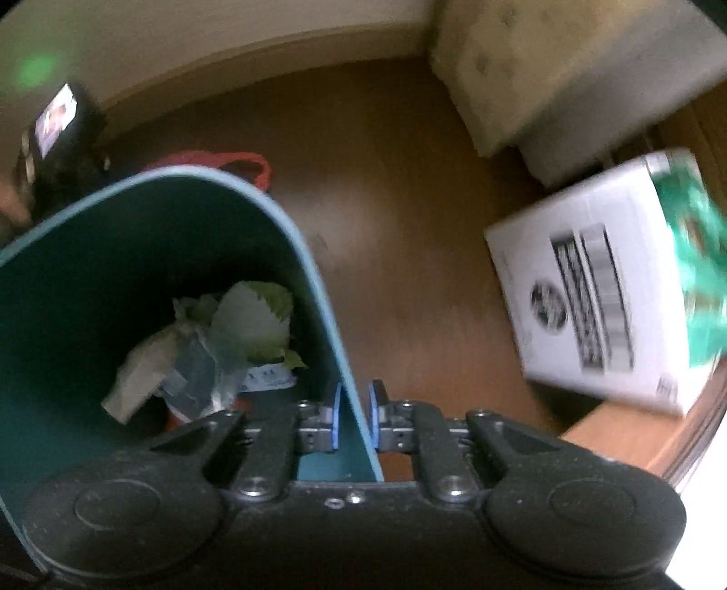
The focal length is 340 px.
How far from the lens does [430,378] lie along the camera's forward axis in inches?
15.81

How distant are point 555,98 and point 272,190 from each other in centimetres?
34.0

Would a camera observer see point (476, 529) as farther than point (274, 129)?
No

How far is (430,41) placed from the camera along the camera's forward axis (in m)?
0.377

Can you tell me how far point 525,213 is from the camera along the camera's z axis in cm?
32.6

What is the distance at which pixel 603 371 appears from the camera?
275mm

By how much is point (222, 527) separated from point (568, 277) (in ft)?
1.145

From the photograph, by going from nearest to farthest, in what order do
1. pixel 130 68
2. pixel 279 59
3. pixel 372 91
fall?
pixel 130 68, pixel 279 59, pixel 372 91

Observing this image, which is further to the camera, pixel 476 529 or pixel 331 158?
pixel 331 158

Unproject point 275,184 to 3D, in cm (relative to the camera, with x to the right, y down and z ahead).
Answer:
(-10.2, -14.8, 37.4)

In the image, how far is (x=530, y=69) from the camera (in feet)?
0.793

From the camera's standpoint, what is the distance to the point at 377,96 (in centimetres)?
39.8

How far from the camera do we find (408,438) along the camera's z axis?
3.46 inches

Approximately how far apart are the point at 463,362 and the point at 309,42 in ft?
1.536

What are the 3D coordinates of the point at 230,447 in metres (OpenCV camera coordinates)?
(-0.032, 0.034, 0.073)

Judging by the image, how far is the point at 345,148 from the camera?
39.0cm

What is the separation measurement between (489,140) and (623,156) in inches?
7.34

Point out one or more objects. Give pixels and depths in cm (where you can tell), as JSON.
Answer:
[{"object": "teal trash bin", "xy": [291, 245]}, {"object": "white printed carton", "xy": [591, 291], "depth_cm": 26.8}, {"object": "beige padded stool", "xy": [567, 68], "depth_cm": 20.3}]
